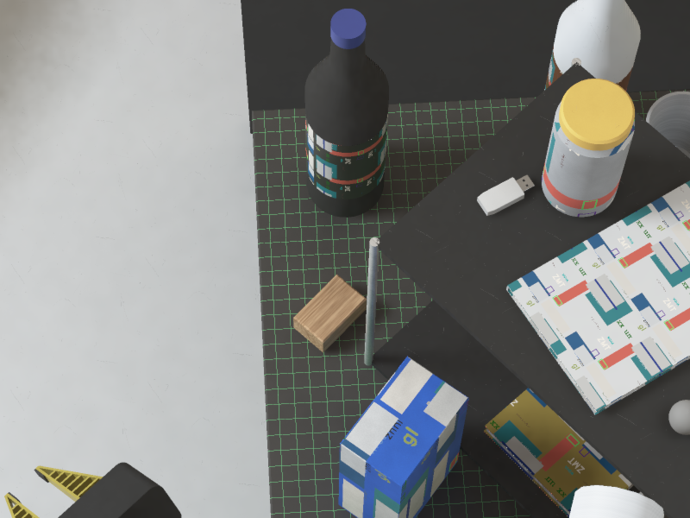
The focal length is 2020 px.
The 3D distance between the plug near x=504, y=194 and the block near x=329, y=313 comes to 29 cm.
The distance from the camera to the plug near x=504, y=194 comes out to 168 cm.
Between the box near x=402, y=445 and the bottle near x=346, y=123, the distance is 30 cm.
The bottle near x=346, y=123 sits 180 cm from the camera.
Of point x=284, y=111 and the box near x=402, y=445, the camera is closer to the box near x=402, y=445.
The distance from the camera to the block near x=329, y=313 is 190 cm.
